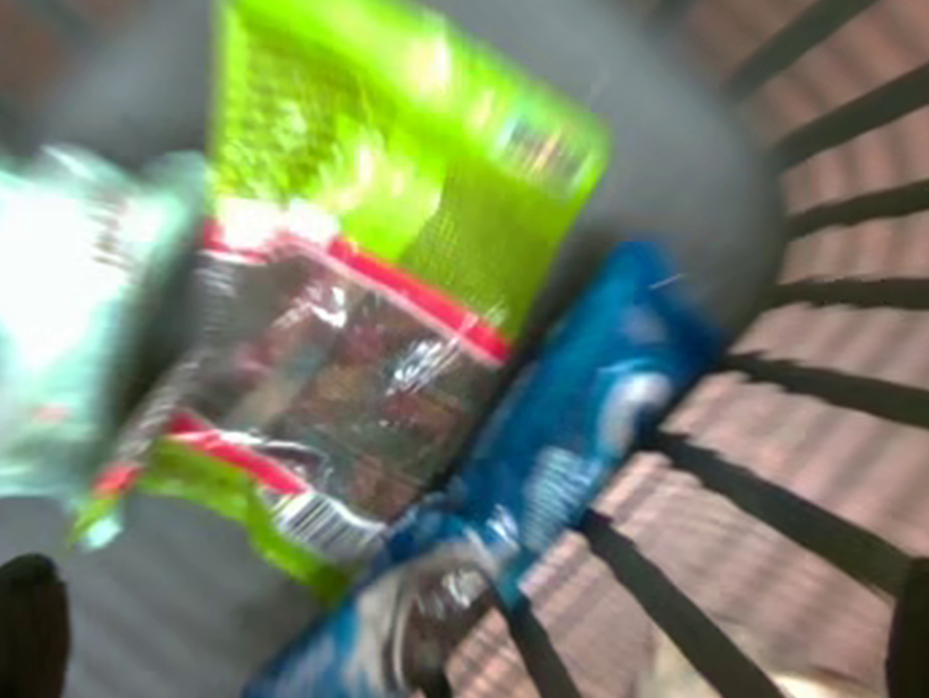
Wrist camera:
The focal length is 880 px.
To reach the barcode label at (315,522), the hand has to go left.
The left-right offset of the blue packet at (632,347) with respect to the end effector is 2.0 inches to the right.
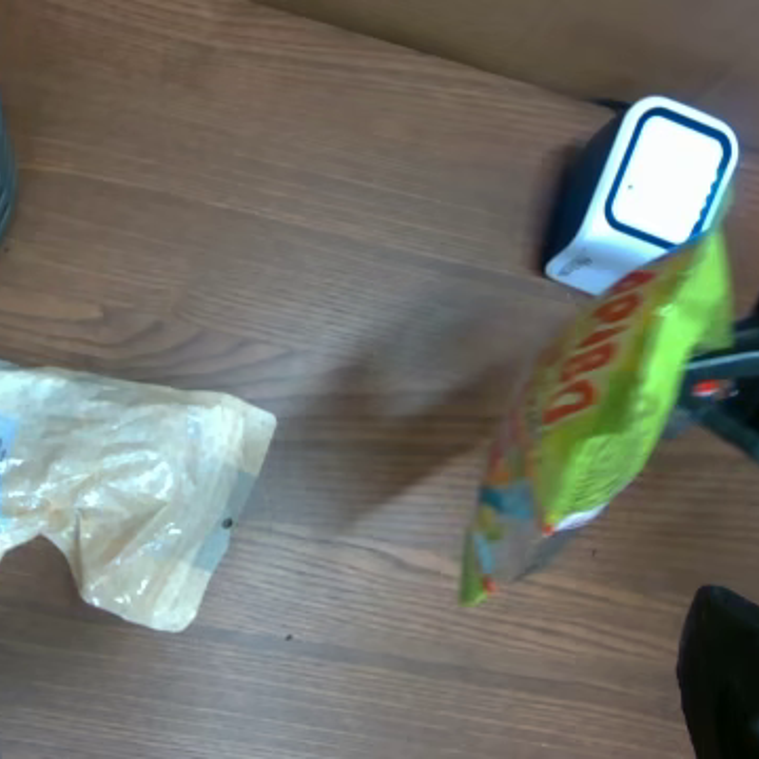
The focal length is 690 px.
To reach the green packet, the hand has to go right.
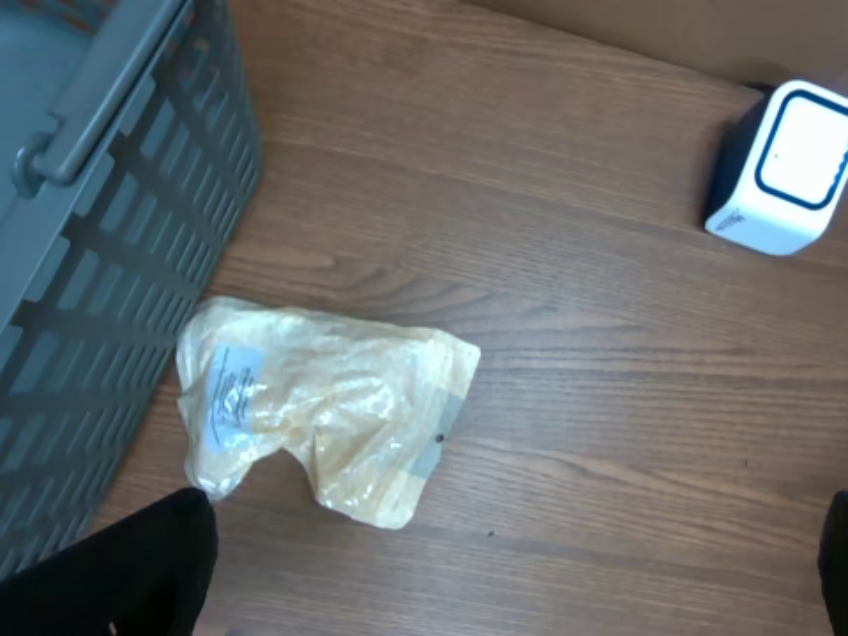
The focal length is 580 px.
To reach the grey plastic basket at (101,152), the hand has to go left.
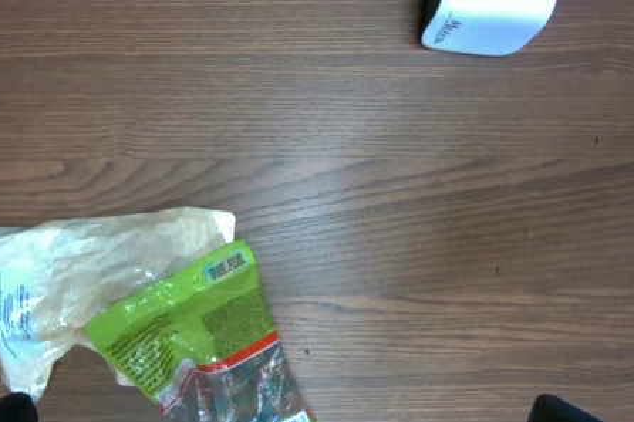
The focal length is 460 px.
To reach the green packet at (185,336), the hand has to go left.
